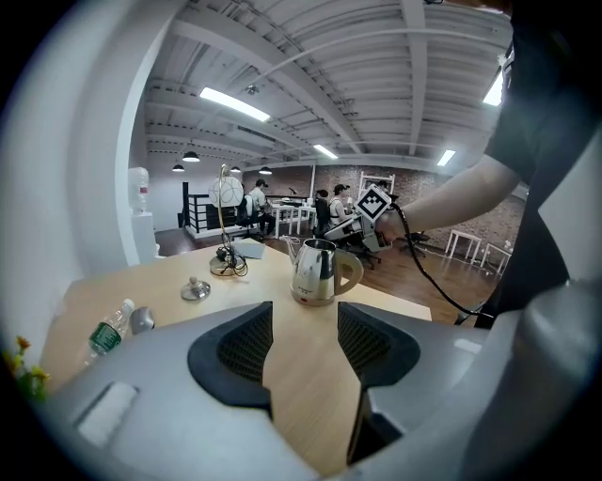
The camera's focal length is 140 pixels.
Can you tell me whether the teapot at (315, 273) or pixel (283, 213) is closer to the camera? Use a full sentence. The teapot at (315, 273) and pixel (283, 213) differ in depth, and the closer of them is the teapot at (315, 273).
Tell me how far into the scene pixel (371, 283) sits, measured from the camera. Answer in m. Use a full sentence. The distance between the lens and pixel (371, 283) is 1.9 m.
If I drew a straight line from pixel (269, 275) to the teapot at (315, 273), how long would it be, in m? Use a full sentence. Pixel (269, 275) and the teapot at (315, 273) are 0.2 m apart.
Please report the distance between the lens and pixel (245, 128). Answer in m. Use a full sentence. Judging by eye, pixel (245, 128) is 3.0 m from the camera.
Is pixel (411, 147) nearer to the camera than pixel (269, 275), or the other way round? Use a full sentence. Out of pixel (269, 275) and pixel (411, 147), closest to the camera is pixel (269, 275).
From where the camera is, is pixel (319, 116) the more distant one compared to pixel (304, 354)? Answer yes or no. Yes
